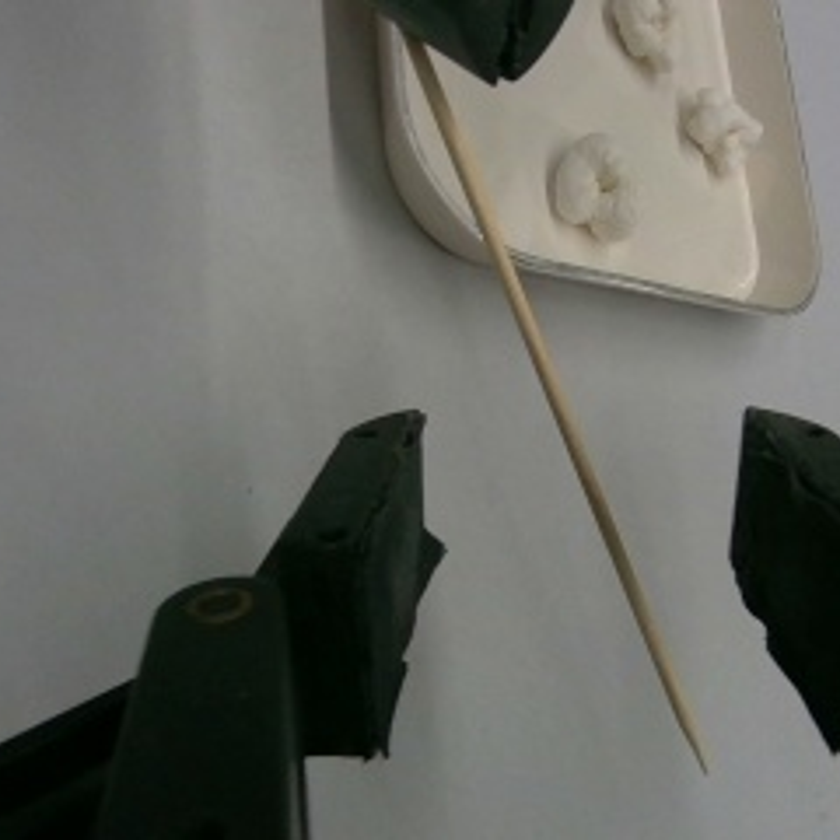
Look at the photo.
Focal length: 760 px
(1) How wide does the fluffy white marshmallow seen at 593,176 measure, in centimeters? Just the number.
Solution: 2.0
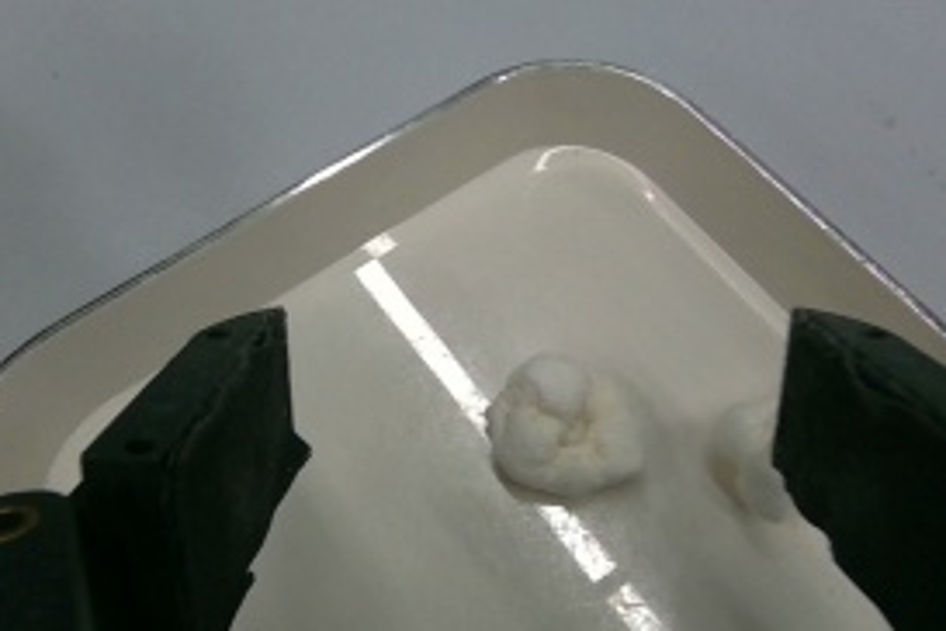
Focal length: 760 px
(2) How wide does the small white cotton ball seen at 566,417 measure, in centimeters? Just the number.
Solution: 2.6
